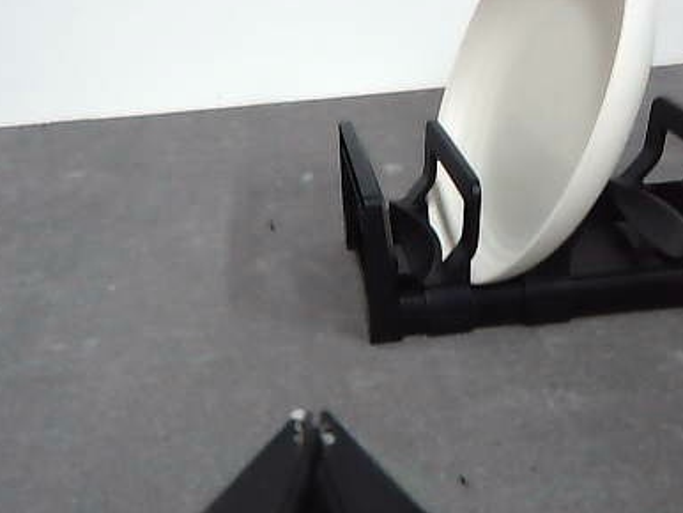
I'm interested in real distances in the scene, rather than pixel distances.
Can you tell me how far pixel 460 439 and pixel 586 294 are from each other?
114 millimetres

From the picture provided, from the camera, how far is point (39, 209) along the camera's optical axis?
573 mm

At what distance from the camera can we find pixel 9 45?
722mm

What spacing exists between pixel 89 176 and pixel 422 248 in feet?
1.01

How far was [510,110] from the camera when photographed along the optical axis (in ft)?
1.50

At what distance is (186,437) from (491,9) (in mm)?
296

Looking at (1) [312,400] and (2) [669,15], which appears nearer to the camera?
(1) [312,400]

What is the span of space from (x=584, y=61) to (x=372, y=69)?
38.2 cm

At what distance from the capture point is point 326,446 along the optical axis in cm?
11.5

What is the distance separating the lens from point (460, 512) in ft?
0.98

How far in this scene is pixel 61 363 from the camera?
0.40 m

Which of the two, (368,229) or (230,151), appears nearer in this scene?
(368,229)

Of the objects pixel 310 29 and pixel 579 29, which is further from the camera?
pixel 310 29

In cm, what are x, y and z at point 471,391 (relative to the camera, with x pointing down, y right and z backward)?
(6.1, 5.8, -36.2)

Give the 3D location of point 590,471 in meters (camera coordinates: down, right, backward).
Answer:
(0.084, 0.096, -0.314)

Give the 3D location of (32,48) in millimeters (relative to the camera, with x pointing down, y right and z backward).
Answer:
(-188, -279, -725)

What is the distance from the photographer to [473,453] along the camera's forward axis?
1.072 feet

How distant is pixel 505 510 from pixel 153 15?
57.5cm

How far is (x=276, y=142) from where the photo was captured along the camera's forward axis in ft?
2.19

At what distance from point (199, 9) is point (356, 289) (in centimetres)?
39.2

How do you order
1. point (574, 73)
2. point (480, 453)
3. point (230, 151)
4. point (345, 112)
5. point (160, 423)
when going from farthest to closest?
point (345, 112) → point (230, 151) → point (574, 73) → point (160, 423) → point (480, 453)

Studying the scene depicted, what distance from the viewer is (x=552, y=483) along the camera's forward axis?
1.016ft

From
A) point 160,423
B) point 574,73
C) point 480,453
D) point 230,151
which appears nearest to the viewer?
point 480,453
